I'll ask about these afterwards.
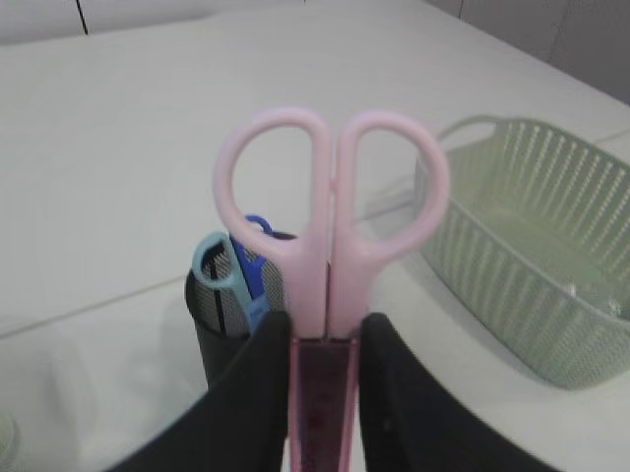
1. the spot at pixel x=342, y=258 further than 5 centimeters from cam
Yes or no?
yes
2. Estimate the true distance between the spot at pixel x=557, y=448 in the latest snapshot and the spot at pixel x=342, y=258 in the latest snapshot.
27.9 centimeters
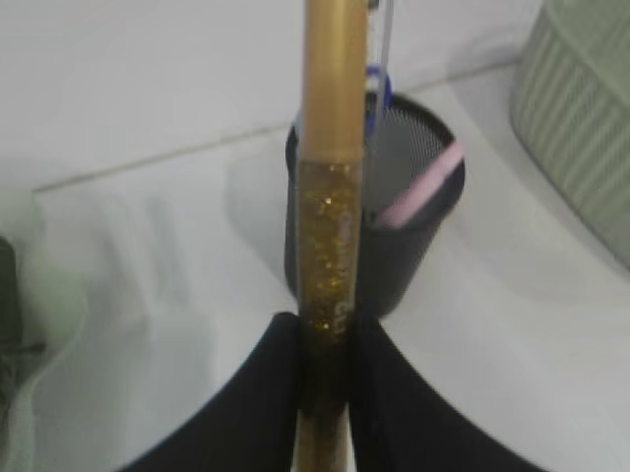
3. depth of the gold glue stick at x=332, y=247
9.9 centimeters
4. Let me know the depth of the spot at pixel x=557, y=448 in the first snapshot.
30.5 centimeters
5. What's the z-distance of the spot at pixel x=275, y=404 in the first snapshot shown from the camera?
8.6 centimeters
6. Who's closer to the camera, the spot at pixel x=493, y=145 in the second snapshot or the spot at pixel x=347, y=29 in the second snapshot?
the spot at pixel x=347, y=29 in the second snapshot
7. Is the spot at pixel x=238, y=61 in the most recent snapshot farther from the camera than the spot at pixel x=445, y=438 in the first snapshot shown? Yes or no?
yes
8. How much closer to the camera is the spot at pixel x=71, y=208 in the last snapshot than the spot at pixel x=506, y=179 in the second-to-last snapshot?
14.0 centimeters
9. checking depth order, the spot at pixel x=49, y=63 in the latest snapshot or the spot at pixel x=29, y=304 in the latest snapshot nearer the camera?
the spot at pixel x=29, y=304 in the latest snapshot
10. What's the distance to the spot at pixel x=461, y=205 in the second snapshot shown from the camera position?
36.5 centimeters
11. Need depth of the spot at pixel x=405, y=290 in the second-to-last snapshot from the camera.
40.1 centimeters
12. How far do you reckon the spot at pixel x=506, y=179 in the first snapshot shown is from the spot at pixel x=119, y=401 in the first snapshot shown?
38.1 centimeters
